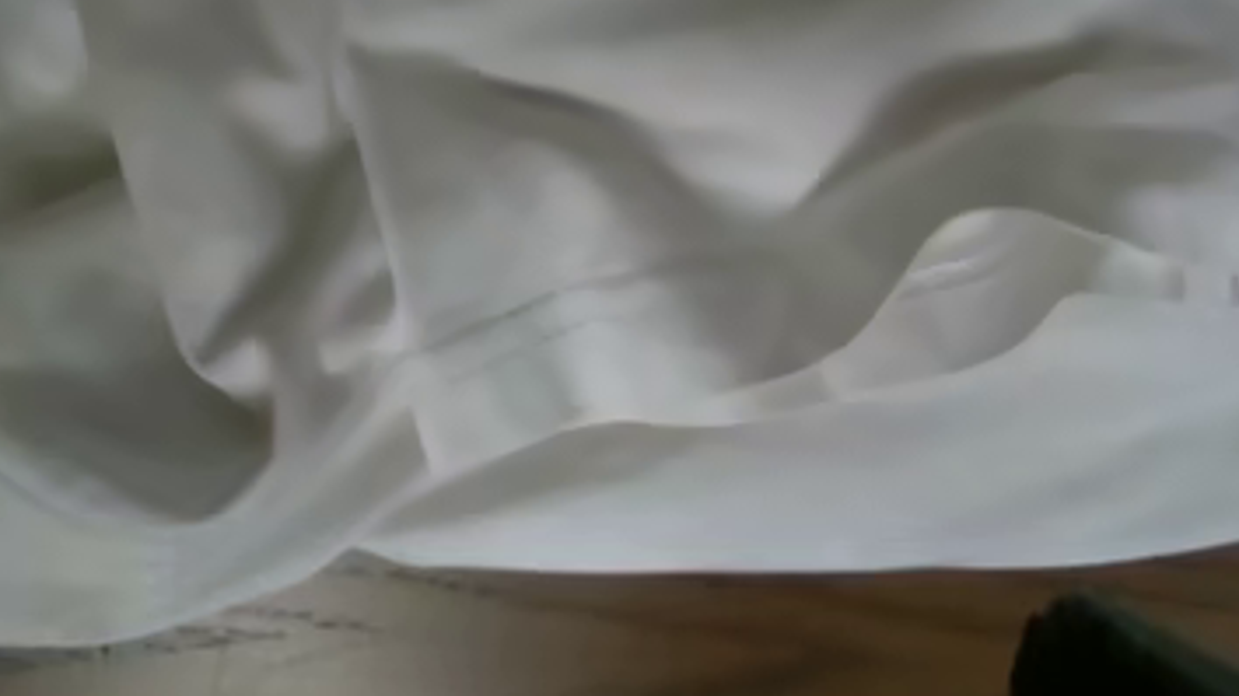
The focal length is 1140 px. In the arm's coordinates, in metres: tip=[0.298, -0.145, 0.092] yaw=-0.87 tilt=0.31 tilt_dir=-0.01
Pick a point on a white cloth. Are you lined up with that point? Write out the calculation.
White cloth: pixel (439, 92)
Spot straight below the gripper: (364, 320)
Offset right in the picture: about 0.013 m
Offset up in the picture: about 0.039 m
Picture right, in the arm's axes = (cos(yaw), sin(yaw)) = (cos(-0.87), sin(-0.87)) = (0.645, -0.764)
Picture up, in the arm's axes = (-sin(yaw), cos(yaw)) = (0.764, 0.645)
Move = offset right * picture right + offset up * picture up = 0.013 * (0.645, -0.764) + 0.039 * (0.764, 0.645) = (0.038, 0.015) m
Goal = tip + move = (0.298, -0.145) + (0.038, 0.015) = (0.336, -0.130) m
Distance to move = sqrt(0.038^2 + 0.015^2) = 0.041 m
Lined up (within 0.02 m)? 0.041 >= 0.02, so no
